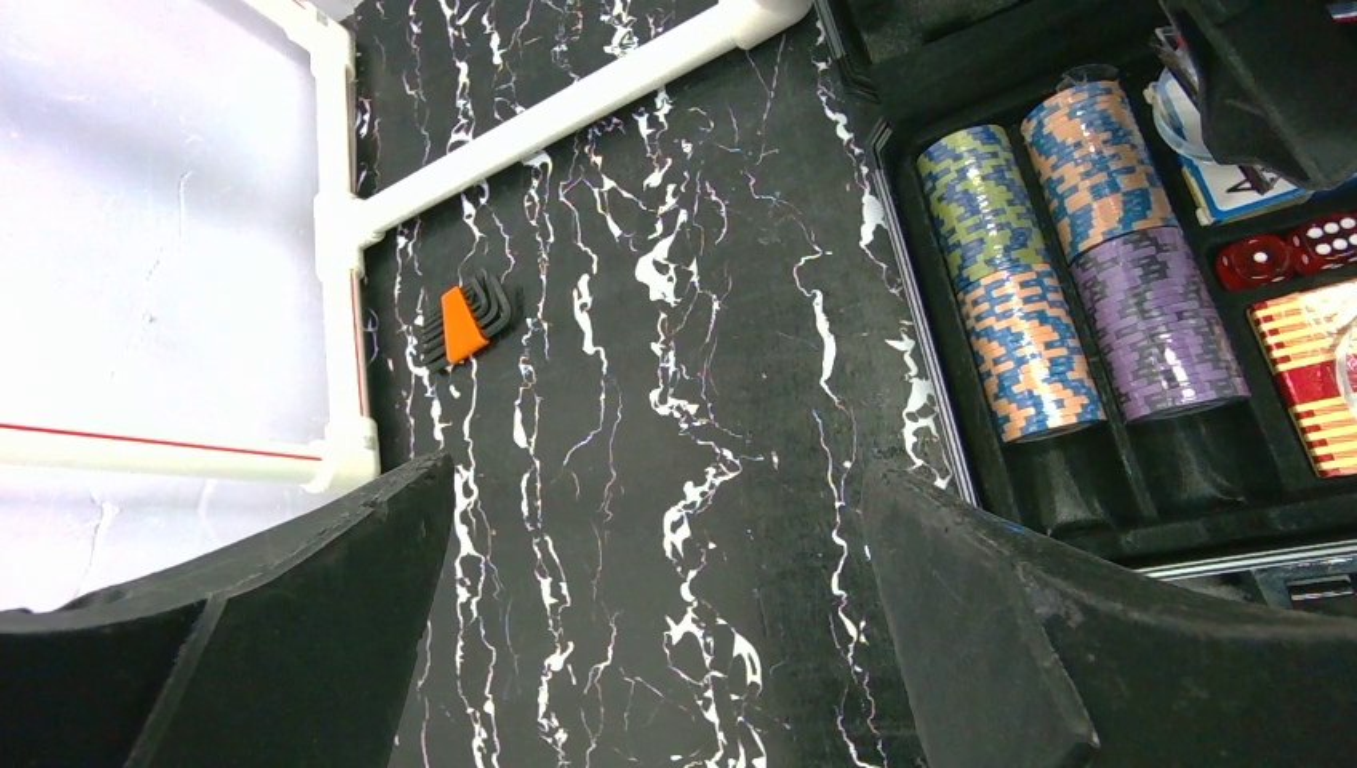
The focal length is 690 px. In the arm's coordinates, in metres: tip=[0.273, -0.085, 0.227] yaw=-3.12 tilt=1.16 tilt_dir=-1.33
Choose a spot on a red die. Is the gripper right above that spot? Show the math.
Red die: pixel (1255, 264)
Spot straight below the gripper: (857, 518)
Gap right in the picture ≈ 0.161 m
Gap up in the picture ≈ 0.089 m
Picture right, in the arm's axes = (cos(yaw), sin(yaw)) = (cos(-3.12), sin(-3.12)) = (-1.000, -0.022)
Picture up, in the arm's axes = (-sin(yaw), cos(yaw)) = (0.022, -1.000)
Move = gap right * picture right + gap up * picture up = 0.161 * (-1.000, -0.022) + 0.089 * (0.022, -1.000) = (-0.159, -0.093) m
Target = tip + move = (0.273, -0.085) + (-0.159, -0.093) = (0.114, -0.178) m
Length of the move = sqrt((-0.159)^2 + (-0.093)^2) = 0.184 m
Lined up (within 0.02 m)? 0.184 >= 0.02, so no
